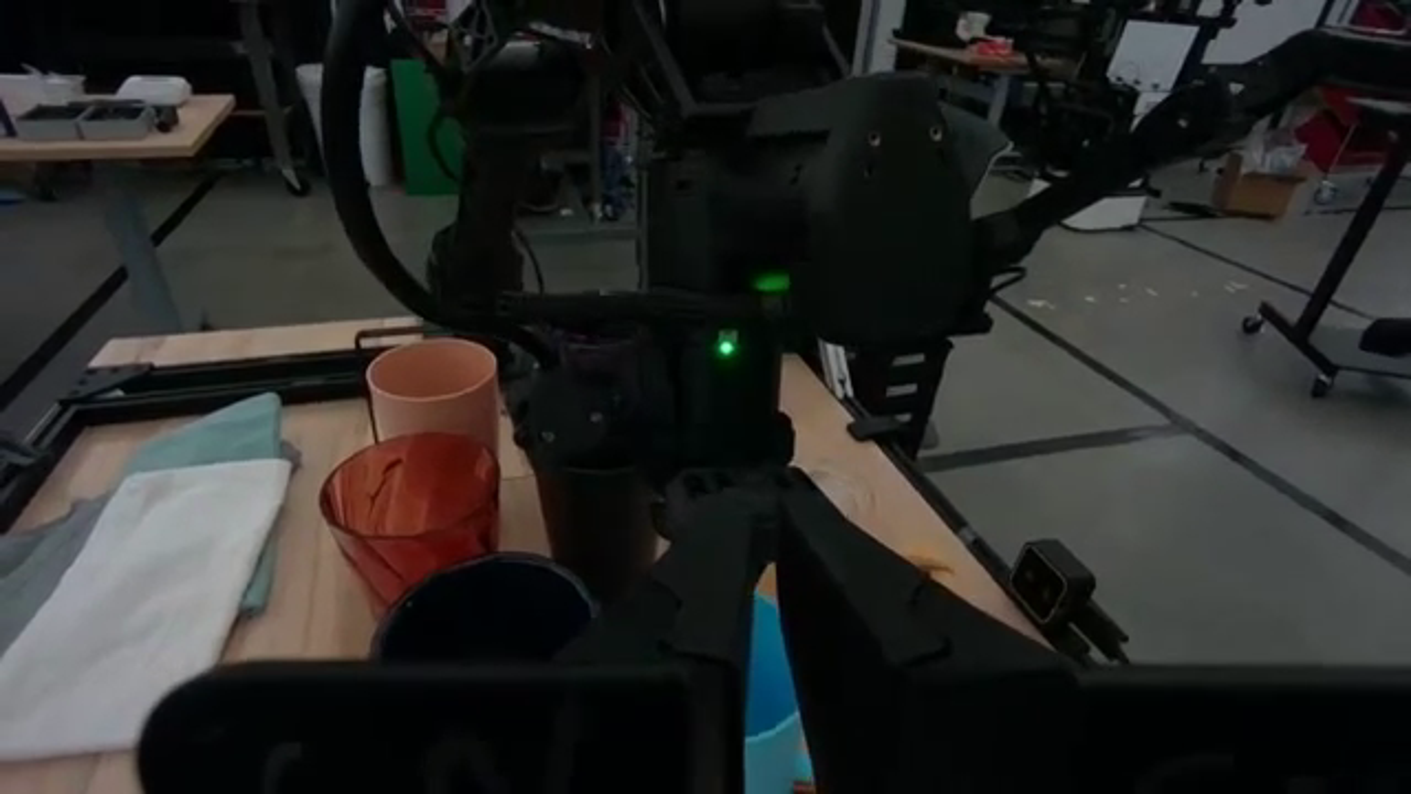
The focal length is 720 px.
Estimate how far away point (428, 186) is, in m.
3.879
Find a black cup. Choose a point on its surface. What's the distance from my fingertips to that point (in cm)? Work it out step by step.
Where the fingertips would meet: at (776, 528), depth ~ 11.0 cm
Black cup: at (497, 609), depth ~ 36.9 cm
Forward = object depth - fingertip depth = 36.9 - 11.0 = 25.9 cm
Right of the fingertips ~ -12.1 cm
Down from the fingertips ~ 8.8 cm
Straight-line distance = sqrt(forward**2 + right**2 + down**2) = sqrt(25.9**2 + (-12.1)**2 + 8.8**2) = 29.9 cm
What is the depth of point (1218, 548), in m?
1.908
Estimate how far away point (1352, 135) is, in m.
4.155
